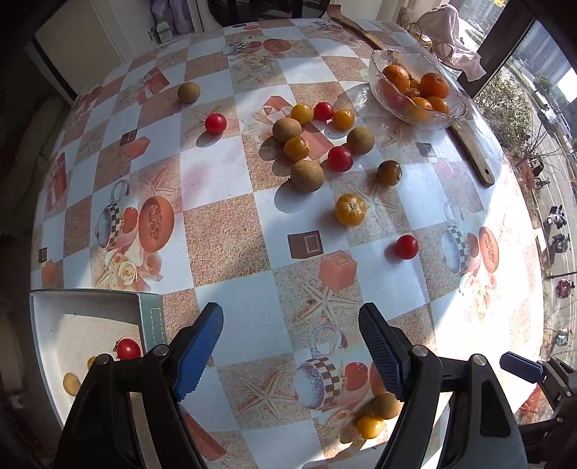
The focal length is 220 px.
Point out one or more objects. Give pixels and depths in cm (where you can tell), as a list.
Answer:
- brown fruit (386,406): 13.0 cm
- long wooden board (472,150)
- yellow tomato (369,426): 12.7 cm
- white tray (86,300)
- red tomato (128,349): 13.2 cm

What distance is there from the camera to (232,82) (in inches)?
8.26

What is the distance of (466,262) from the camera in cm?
17.4

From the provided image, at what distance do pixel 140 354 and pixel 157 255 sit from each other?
0.292 ft

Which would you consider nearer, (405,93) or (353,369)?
(353,369)

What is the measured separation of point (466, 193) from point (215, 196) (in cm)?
26.5

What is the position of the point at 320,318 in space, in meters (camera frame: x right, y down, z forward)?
(0.023, 0.055, 0.162)

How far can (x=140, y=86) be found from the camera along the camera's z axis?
21.4cm

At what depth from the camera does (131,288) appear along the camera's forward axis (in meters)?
0.162

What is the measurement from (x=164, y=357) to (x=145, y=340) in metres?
0.081

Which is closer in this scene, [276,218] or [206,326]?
[206,326]

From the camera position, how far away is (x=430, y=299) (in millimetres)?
167

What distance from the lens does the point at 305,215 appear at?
0.585ft

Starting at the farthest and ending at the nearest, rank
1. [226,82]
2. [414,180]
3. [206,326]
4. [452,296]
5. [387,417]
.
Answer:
[226,82] > [414,180] > [452,296] > [387,417] > [206,326]

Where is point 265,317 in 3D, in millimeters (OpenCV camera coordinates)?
(-19, 54, 162)

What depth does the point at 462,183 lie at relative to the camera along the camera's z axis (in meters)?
0.192

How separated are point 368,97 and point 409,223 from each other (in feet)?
0.523

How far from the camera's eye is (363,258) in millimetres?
172
